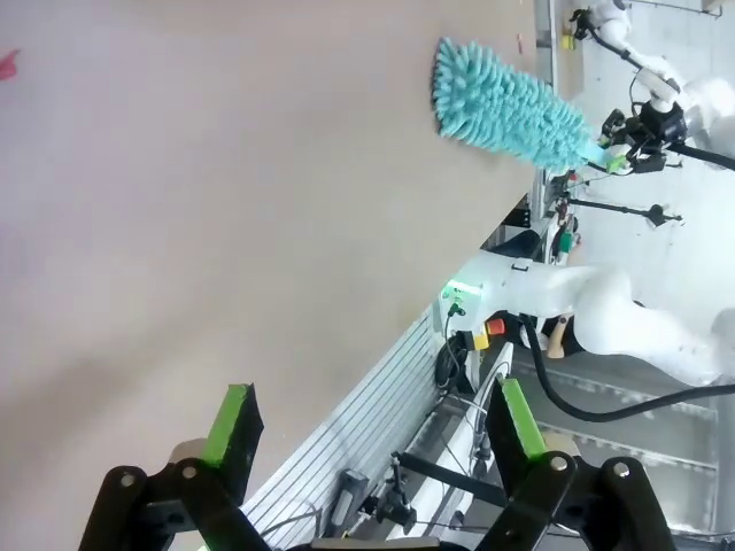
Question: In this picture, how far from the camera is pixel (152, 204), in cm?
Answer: 18.4 cm

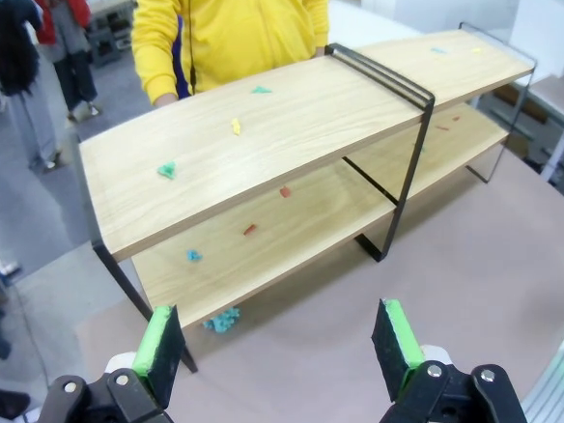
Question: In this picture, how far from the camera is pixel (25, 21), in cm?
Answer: 146.6 cm

